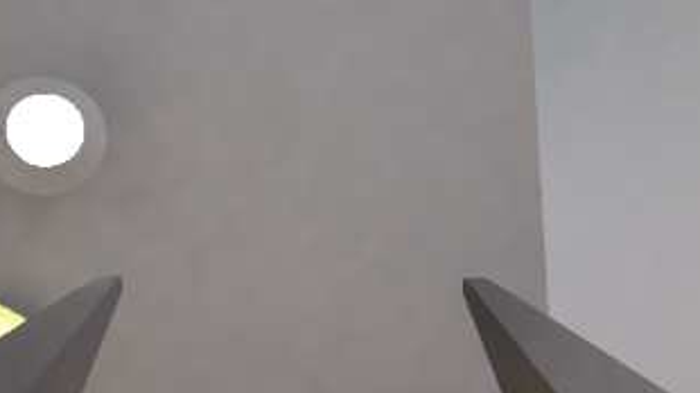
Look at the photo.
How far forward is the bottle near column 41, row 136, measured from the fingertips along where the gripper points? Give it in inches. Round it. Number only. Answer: 3
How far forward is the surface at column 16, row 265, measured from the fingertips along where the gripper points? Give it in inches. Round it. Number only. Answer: 6
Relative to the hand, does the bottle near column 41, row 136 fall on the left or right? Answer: left
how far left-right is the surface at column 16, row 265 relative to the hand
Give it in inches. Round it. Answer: left 7
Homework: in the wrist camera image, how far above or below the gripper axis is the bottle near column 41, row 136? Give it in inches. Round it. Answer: up 1
